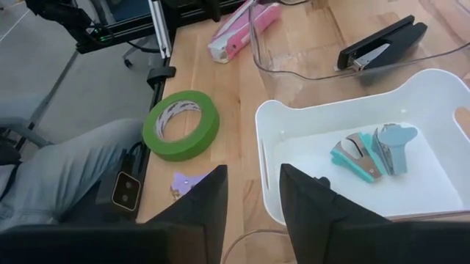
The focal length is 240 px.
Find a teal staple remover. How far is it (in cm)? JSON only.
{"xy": [366, 167], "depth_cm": 25.4}
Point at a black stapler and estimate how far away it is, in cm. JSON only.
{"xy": [377, 51], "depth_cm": 33.0}
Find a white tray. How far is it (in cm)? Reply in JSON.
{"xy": [299, 133], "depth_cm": 30.5}
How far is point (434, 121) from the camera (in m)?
0.254
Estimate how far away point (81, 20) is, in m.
0.568
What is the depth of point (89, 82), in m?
2.168
